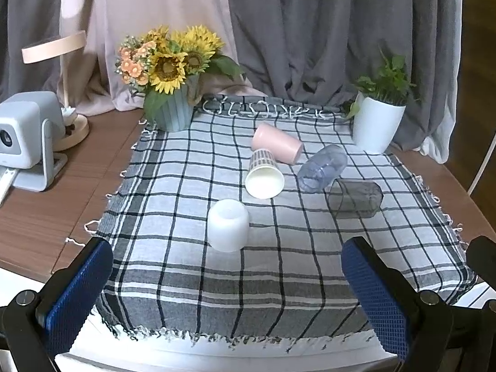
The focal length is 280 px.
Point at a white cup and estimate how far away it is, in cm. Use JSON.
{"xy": [228, 221], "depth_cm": 39.2}
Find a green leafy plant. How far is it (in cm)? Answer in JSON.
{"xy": [389, 86], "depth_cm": 58.8}
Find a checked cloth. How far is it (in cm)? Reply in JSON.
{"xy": [284, 287], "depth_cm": 36.2}
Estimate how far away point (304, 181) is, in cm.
53.6
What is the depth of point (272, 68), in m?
0.758
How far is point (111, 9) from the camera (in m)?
0.625
